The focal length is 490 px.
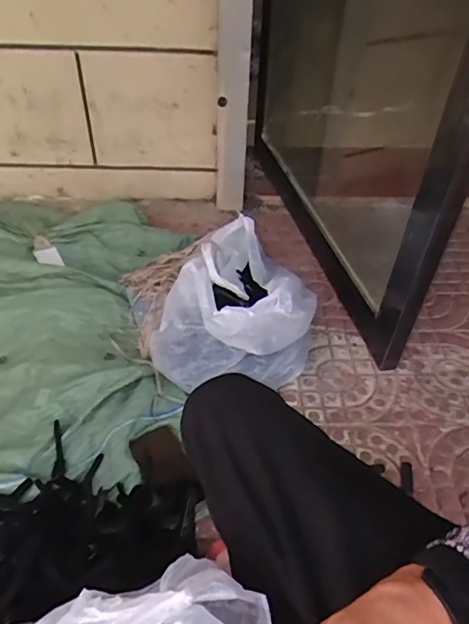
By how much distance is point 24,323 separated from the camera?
3.486ft

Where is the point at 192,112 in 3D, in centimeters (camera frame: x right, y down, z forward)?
(-11.2, -52.9, 130.7)

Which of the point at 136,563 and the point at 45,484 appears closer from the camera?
the point at 136,563

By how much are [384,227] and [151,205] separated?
659 mm

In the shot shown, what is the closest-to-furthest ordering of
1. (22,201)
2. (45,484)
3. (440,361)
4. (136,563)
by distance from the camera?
(136,563) < (45,484) < (440,361) < (22,201)

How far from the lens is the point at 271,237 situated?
1.432m

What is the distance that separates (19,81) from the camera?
1.237m

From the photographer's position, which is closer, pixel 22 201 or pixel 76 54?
pixel 76 54

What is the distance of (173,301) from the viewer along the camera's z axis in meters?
1.010

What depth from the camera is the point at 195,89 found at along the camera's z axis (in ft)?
4.044

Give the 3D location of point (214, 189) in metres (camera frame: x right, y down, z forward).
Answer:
(-0.059, -0.353, 1.421)

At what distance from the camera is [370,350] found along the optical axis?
108.7 cm

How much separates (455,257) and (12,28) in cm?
131.4

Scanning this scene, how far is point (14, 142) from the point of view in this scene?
137.7 cm

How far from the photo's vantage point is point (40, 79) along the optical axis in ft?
4.035

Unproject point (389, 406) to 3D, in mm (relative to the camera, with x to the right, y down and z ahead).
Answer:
(314, 191, 1001)

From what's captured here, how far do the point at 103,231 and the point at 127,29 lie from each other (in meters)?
0.470

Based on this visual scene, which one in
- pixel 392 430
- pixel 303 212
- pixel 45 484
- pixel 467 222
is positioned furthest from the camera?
pixel 467 222

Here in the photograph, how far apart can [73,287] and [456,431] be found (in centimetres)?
87.5

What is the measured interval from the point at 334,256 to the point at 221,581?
827mm

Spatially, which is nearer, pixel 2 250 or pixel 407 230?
pixel 407 230

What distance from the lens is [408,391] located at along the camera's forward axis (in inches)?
41.42

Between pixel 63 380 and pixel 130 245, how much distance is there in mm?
426
